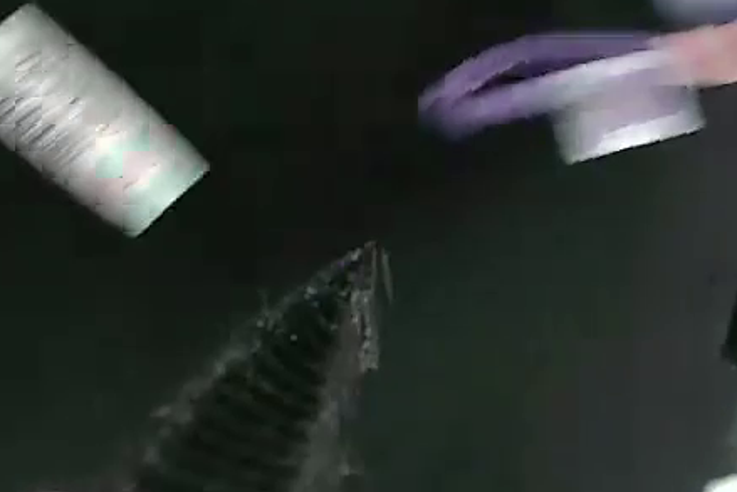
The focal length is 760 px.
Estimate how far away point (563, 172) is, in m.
0.325
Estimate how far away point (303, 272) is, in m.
0.253
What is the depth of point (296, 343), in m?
0.108
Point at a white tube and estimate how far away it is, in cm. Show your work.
Location: (74, 120)
Endpoints: (37, 169), (116, 75)
Size in the image = √((116 - 37)² + (169 - 75)²) = 123 px
True size ≈ 3.4 cm
Distance = focal length × true size / size in the image = 760 × 3.4 / 123 = 21.0 cm
